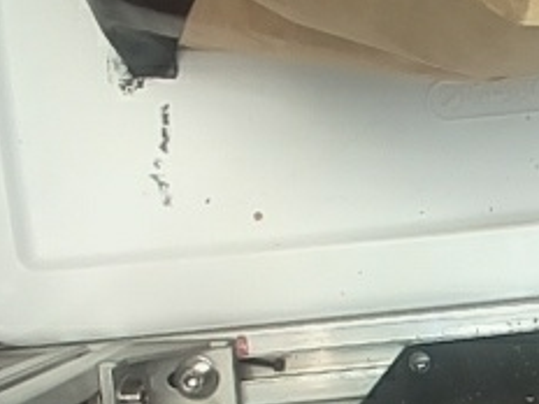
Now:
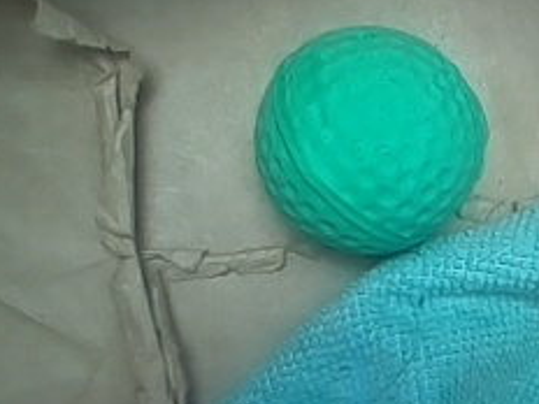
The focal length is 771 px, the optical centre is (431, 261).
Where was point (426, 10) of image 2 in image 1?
out of view
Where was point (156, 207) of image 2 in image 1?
out of view
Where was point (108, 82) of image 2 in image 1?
out of view
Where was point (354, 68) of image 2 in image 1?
out of view
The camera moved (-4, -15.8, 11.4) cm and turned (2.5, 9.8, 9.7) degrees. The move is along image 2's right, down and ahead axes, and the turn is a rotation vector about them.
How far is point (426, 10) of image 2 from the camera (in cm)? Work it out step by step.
Match in image 1: out of view, so can't triangulate
Depth ≈ 16.1 cm
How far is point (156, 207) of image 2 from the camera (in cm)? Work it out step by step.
Match in image 1: out of view, so can't triangulate
Depth ≈ 15.4 cm
